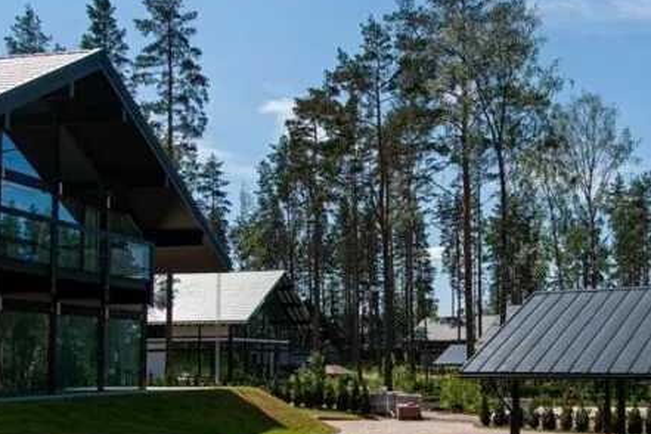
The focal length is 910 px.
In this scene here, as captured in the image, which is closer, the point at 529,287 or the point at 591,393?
the point at 591,393

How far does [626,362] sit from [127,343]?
43.0 ft

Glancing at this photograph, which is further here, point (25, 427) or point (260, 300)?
point (260, 300)

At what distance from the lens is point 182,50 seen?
37.5 m

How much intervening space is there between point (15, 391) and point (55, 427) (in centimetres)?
435

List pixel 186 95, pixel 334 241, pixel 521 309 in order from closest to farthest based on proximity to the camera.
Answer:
pixel 521 309 < pixel 186 95 < pixel 334 241

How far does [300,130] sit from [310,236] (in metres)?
21.1

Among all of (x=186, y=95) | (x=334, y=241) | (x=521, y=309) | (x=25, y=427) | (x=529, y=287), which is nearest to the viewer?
(x=25, y=427)

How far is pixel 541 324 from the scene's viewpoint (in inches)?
762

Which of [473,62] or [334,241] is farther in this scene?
[334,241]

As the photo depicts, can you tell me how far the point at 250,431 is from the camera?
61.8 feet

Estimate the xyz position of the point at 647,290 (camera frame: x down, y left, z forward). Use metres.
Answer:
(1.58, -7.05, 19.25)

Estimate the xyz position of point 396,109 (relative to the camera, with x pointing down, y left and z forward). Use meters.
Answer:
(-3.93, -2.66, 33.96)

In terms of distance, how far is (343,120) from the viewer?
35.7m

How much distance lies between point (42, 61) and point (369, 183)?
753 inches

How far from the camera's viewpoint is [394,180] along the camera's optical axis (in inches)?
1393

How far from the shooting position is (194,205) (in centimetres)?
2416

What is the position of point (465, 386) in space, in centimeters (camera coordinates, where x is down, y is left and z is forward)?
(582, -483, 3080)

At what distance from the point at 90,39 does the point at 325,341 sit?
29.0 meters

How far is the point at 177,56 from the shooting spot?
37479 mm

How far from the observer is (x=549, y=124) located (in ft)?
107

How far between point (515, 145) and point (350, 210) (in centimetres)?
1292

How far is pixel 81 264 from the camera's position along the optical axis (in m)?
20.6
